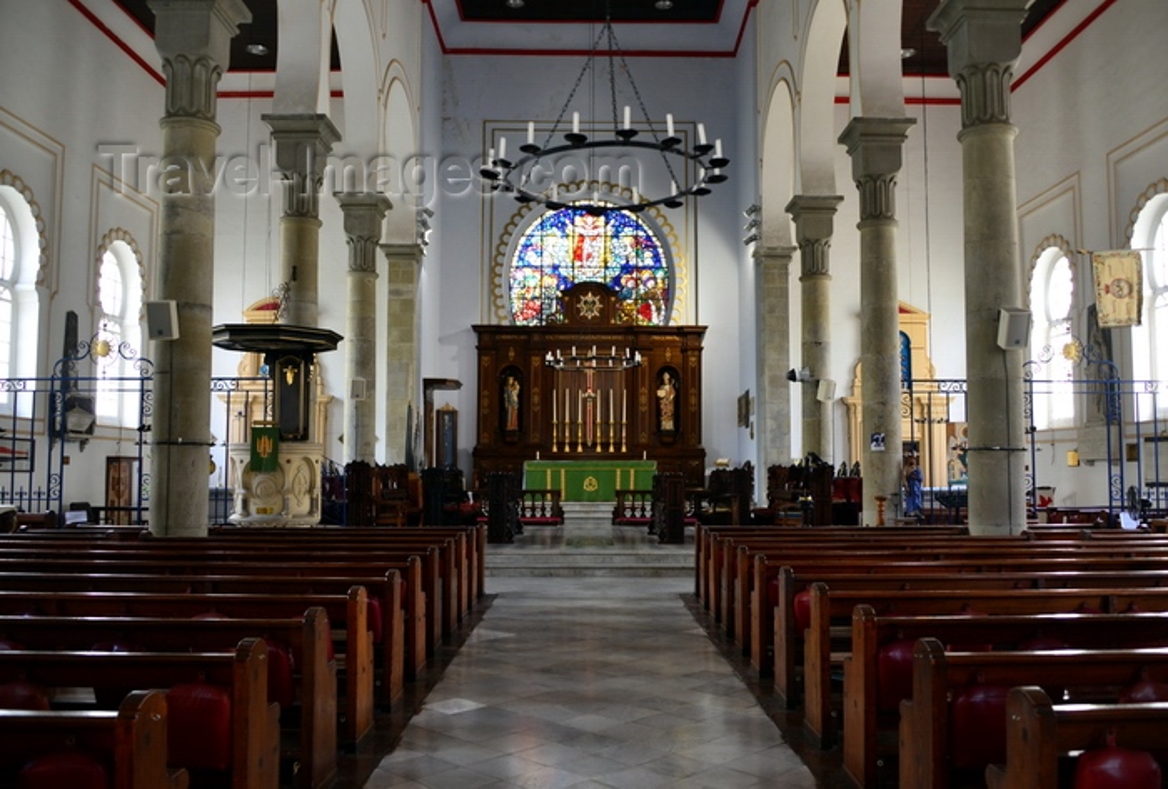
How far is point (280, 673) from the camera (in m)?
3.904
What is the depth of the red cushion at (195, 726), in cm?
310.9
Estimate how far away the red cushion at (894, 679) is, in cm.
397.7
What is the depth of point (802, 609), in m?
5.398
